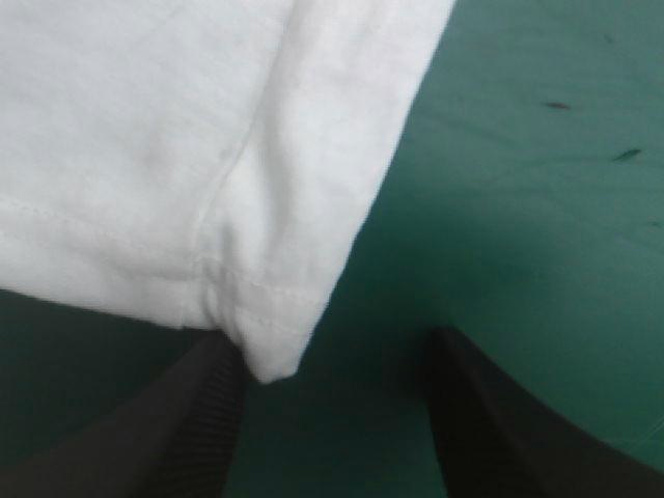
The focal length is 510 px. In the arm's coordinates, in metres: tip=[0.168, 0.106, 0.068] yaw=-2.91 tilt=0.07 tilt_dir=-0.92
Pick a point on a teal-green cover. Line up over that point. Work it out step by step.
Teal-green cover: pixel (540, 228)
Going straight down, the gripper lands at: (336, 359)
Offset right in the image ≈ 0.042 m
Offset up in the image ≈ 0.035 m
Image right, in the arm's axes = (cos(yaw), sin(yaw)) = (cos(-2.91), sin(-2.91)) = (-0.973, -0.230)
Image up, in the arm's axes = (-sin(yaw), cos(yaw)) = (0.230, -0.973)
Move = offset right * image right + offset up * image up = 0.042 * (-0.973, -0.230) + 0.035 * (0.230, -0.973) = (-0.033, -0.044) m
New position = tip + move = (0.168, 0.106) + (-0.033, -0.044) = (0.135, 0.062) m
Length of the move = sqrt((-0.033)^2 + (-0.044)^2) = 0.055 m
Lined up already (within 0.02 m)? 0.055 >= 0.02, so no
